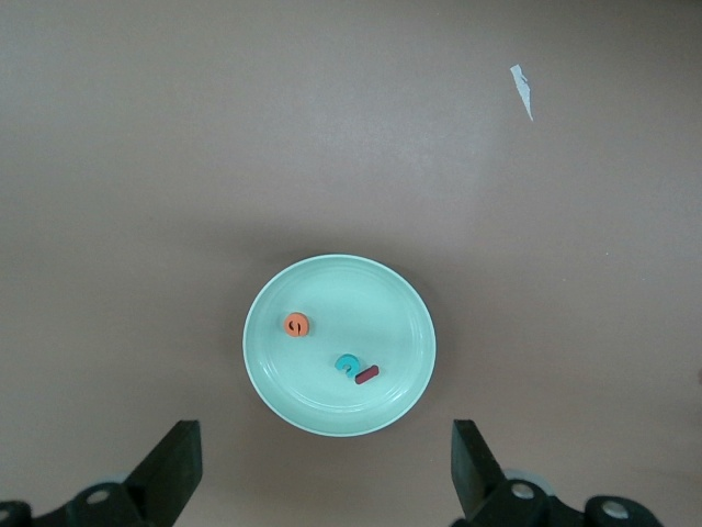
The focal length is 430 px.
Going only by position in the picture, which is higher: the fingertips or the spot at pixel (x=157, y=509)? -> the fingertips
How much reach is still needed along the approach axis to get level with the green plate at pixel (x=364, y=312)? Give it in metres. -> 0.283 m
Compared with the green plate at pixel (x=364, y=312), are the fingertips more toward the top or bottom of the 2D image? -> bottom
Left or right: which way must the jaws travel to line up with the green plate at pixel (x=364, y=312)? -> right
